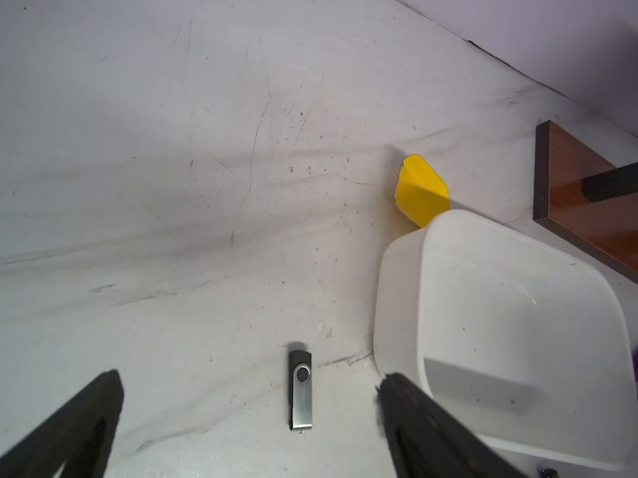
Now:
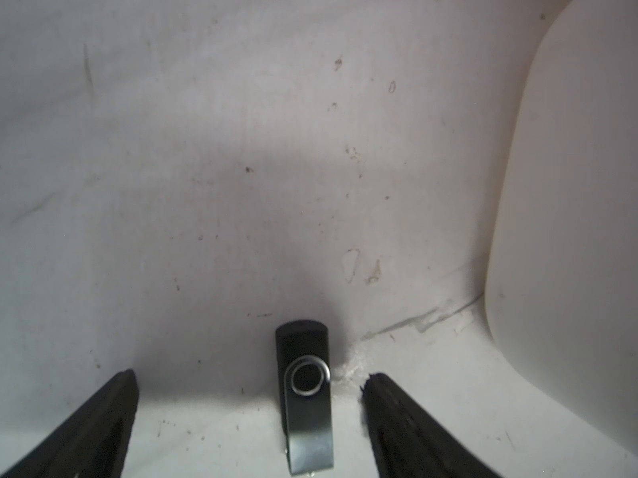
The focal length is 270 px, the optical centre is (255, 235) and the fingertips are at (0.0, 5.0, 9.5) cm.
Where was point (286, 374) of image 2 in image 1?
[294, 371]
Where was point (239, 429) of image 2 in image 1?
[268, 405]
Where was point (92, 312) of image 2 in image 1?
[214, 333]
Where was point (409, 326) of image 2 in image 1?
[344, 361]
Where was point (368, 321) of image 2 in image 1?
[327, 356]
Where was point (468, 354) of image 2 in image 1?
[369, 380]
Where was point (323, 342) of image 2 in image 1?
[310, 359]
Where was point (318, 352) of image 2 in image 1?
[307, 362]
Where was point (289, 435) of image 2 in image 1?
[293, 405]
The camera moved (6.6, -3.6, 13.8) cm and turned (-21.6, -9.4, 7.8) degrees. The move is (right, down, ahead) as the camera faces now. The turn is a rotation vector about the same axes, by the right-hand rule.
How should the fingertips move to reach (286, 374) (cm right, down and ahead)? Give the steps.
Match in image 1: (294, 371)
Lens distortion: small
Corrected for the turn = (294, 371) rotated by (21.6, 9.4, -7.8) degrees = (345, 253)
Disparity in y = 253 - 374 = -121 px
Pixels from centre = 253 - 235 = 18 px
Depth = (focal length · move down - pixels from centre · move ahead) / disparity = (270 · (-3.6) - 18 · 13.8) / (-121) = (-972 - 248.4) / (-121) = -1220.4 / (-121) = 10.1 cm
Right of the camera ≈ 1.2 cm
Down from the camera ≈ 4.9 cm
Offset = (right, down, depth) - fingertips = (1.2, 4.9, 10.1) - (0.0, 5.0, 9.5) = (1.2, -0.1, 0.6) cm
Between the fingers? maybe
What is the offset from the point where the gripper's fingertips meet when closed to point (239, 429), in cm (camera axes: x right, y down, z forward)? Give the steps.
Match in image 1: (268, 405)
Lens distortion: small
Corrected for the turn = (268, 405) rotated by (21.6, 9.4, -7.8) degrees = (323, 282)
Disparity in y = 282 - 429 = -147 px
Pixels from centre = 282 - 235 = 47 px
Depth = (focal length · move down - pixels from centre · move ahead) / disparity = (270 · (-3.6) - 47 · 13.8) / (-147) = (-972 - 648.6) / (-147) = -1620.6 / (-147) = 11.0 cm
Right of the camera ≈ -0.6 cm
Down from the camera ≈ 7.4 cm
Offset = (right, down, depth) - fingertips = (-0.6, 7.4, 11.0) - (0.0, 5.0, 9.5) = (-0.6, 2.4, 1.5) cm
Between the fingers? no
